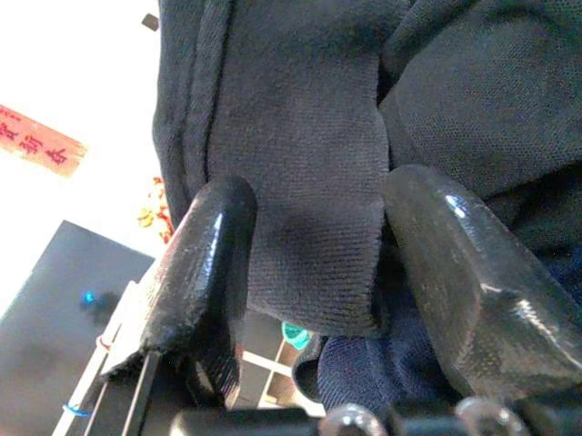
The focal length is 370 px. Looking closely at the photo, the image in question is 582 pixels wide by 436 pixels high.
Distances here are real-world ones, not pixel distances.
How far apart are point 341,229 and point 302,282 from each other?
0.02 metres

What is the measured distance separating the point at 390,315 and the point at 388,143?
5.2cm

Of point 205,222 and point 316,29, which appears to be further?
point 316,29

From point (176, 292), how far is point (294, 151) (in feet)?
0.23

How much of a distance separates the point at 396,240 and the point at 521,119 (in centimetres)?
4.2

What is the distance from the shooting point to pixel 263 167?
11.5 centimetres

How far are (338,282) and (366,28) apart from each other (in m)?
0.08

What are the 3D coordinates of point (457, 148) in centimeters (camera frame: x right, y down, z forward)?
(4.5, -1.8, 9.9)

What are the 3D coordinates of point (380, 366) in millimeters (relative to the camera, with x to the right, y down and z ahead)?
(24, 42, 102)

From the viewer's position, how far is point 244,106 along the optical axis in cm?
11.4

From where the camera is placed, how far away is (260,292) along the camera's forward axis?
0.11m

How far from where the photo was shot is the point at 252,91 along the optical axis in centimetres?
11.4

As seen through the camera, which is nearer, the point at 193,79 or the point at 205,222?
the point at 205,222

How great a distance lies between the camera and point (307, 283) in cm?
10.6

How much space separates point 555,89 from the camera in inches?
3.48

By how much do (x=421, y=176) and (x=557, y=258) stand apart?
46 millimetres

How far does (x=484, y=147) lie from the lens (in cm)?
9.4

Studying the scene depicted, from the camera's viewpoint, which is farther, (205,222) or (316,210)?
(316,210)

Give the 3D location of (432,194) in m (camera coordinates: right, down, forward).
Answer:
(0.029, -0.004, 0.076)

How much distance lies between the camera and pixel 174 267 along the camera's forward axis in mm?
62

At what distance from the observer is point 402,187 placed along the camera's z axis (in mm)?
89
